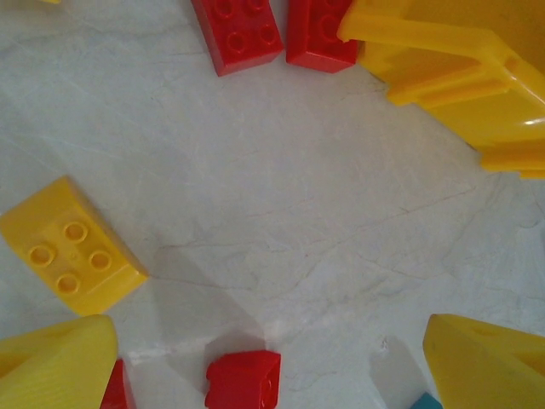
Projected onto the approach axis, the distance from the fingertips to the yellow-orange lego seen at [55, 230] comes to 5.4cm.
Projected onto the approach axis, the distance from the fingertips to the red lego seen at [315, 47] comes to 11.7cm.
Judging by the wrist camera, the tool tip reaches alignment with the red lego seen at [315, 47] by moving up.
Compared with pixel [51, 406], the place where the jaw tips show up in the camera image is higher.
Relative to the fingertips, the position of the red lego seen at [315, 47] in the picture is higher.
